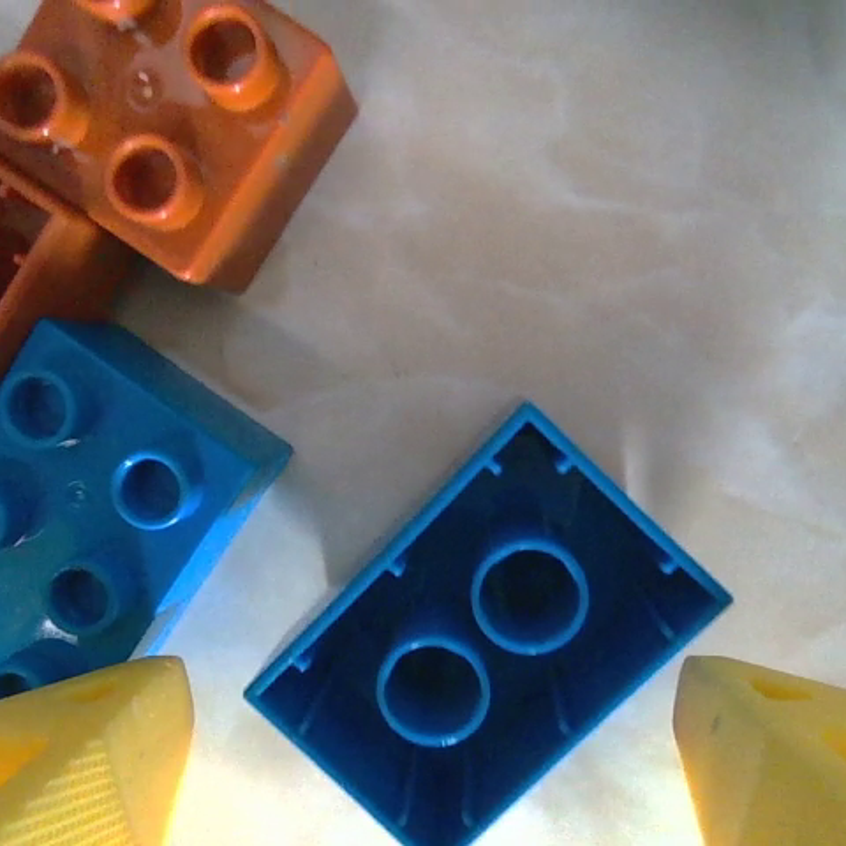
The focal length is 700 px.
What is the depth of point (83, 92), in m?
0.08
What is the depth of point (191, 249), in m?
0.08
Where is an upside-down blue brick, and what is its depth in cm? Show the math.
Position in the image: (492, 617)
Edge pixels: (346, 788), (630, 499)
Size in the image = sqrt((630 - 346)**2 + (788 - 499)**2) = 405 px
True size ~ 4.7 cm
Distance = focal length * true size / size in the image = 700 * 4.7 / 405 = 8.1 cm
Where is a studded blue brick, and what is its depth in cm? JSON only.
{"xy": [60, 512], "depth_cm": 8.4}
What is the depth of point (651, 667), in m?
0.08
